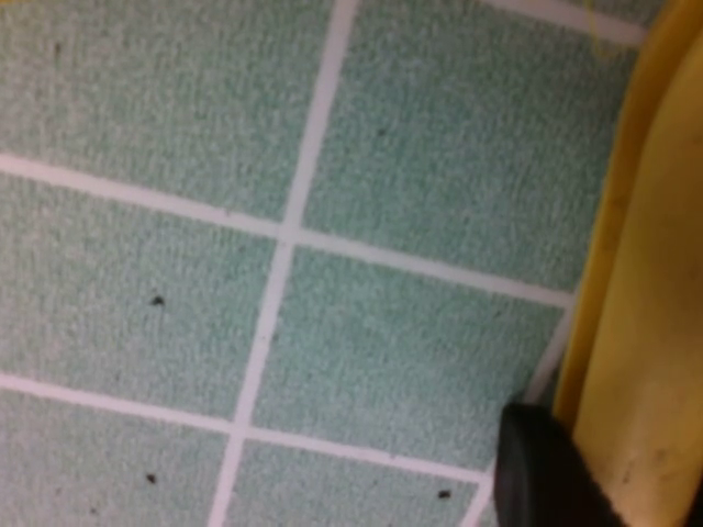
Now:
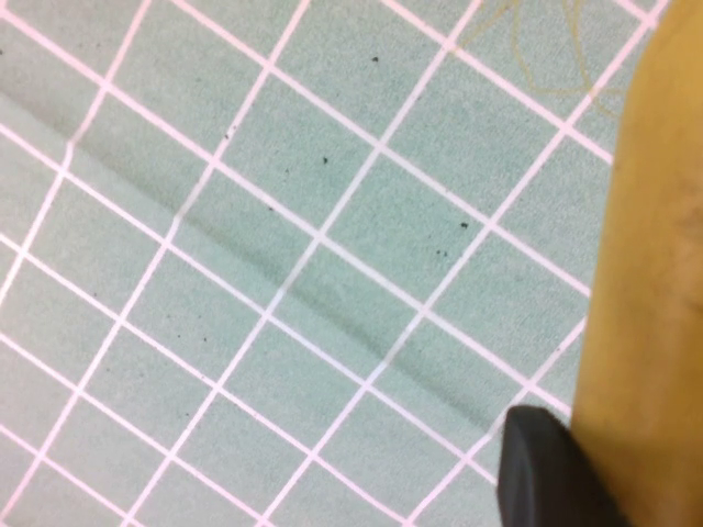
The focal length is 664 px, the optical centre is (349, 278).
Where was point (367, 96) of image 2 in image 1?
[175, 362]
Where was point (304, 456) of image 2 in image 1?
out of view
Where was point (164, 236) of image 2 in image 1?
out of view
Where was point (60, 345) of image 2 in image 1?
out of view
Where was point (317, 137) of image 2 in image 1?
[119, 450]
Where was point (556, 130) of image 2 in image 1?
[558, 308]
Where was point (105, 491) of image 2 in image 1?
out of view
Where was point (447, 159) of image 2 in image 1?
[372, 411]
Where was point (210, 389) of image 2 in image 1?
out of view
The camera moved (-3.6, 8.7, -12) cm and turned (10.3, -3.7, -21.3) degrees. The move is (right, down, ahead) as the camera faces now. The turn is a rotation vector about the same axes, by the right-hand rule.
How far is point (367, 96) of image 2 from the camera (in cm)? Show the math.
Same point in image 1: (175, 362)
Lens distortion: small
Corrected for the turn = (175, 362) rotated by (-10.3, 3.7, 21.3) degrees = (174, 419)
Shift in y = 419 − 96 = 323 px
Pixels from centre = 419 − 278 = 141 px
Depth = (focal length × move down − pixels from centre × move ahead) / shift = (664 × 8.7 − 141 × (-12)) / 323 = (5776.8 − (-1692)) / 323 = 7468.8 / 323 = 23.1 cm
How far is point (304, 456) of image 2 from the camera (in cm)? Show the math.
Same point in image 1: out of view, so can't triangulate
Depth ≈ 27.6 cm
